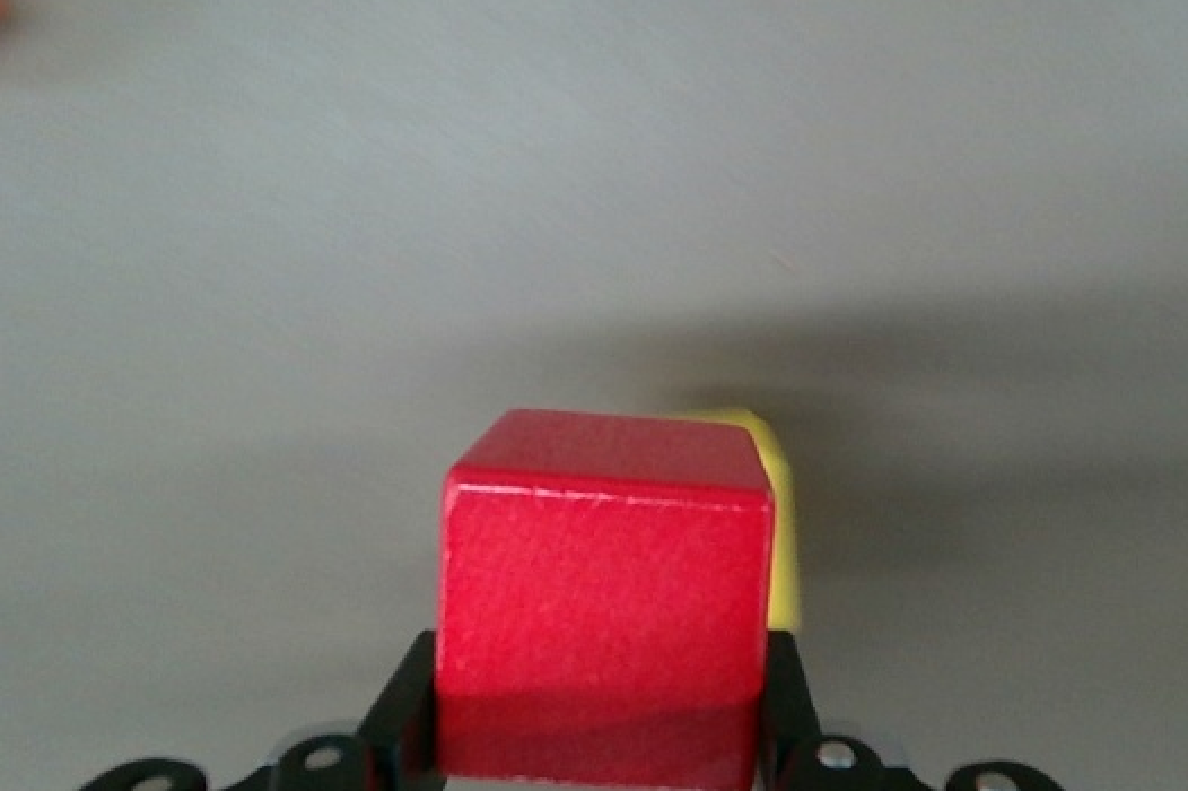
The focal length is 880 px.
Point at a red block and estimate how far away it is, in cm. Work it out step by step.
Position in the image: (608, 539)
Edge pixels: (440, 591), (765, 609)
Apparent size = √((765 − 440)² + (609 − 591)²) = 325 px
Physical size ≈ 5.0 cm
Distance = focal length × physical size / apparent size = 880 × 5.0 / 325 = 13.5 cm
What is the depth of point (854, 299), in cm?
26.7
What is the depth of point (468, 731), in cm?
13.8
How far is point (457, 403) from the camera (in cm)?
27.1
